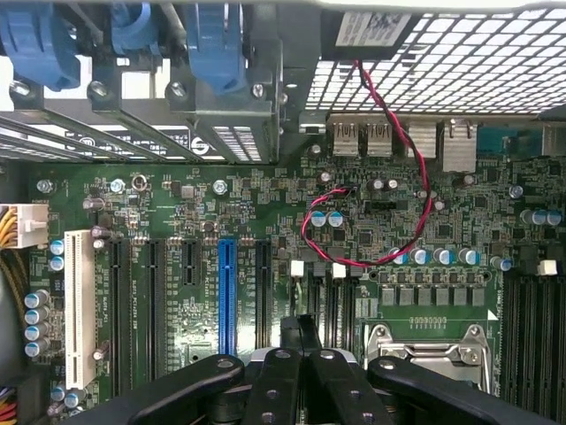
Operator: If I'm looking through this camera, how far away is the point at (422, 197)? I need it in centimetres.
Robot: 19.9 cm
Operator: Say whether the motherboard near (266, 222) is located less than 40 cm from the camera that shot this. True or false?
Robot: true
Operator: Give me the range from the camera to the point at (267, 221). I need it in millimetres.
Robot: 200 mm
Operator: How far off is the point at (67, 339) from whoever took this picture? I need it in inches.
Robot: 7.3 in
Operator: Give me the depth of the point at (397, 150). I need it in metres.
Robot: 0.181 m
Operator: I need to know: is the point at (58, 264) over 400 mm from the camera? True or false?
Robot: false
